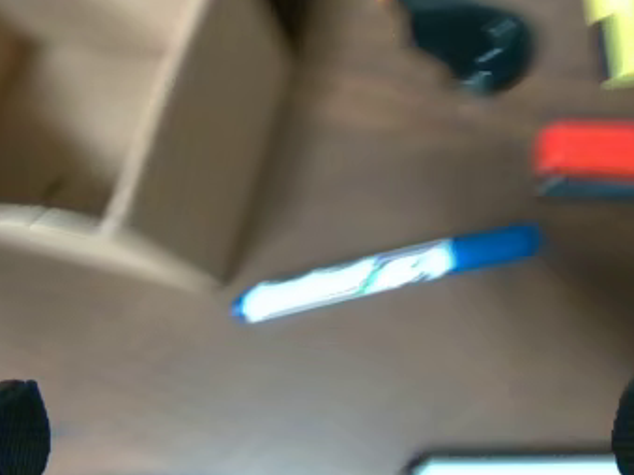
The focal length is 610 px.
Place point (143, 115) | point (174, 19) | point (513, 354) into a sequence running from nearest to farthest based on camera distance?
1. point (513, 354)
2. point (174, 19)
3. point (143, 115)

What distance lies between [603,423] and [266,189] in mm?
188

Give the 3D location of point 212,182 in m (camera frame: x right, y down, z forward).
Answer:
(-0.048, -0.026, 0.281)

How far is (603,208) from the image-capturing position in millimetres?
272

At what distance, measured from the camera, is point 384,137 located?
30.9cm

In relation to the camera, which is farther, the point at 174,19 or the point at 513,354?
the point at 174,19

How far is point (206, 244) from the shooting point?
28.8 centimetres

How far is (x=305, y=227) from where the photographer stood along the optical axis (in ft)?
1.00

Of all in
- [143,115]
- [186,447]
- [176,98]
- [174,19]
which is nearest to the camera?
[176,98]

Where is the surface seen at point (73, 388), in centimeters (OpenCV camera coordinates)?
(-12.2, 7.5, 31.1)

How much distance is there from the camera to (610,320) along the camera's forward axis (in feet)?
0.85

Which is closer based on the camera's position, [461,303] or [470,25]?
[461,303]

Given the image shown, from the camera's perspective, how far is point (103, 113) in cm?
35.7

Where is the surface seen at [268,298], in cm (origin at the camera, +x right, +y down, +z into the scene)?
(-2.2, 2.8, 28.3)

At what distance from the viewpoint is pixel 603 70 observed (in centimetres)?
29.0

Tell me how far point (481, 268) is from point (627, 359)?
0.228ft

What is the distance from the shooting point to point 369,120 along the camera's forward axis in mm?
313

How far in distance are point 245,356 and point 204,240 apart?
59mm

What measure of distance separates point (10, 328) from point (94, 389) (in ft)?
0.21

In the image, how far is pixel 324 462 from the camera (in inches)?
10.69

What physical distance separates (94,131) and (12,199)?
62mm

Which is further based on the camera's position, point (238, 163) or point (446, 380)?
point (238, 163)

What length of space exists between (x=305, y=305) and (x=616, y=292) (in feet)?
0.45
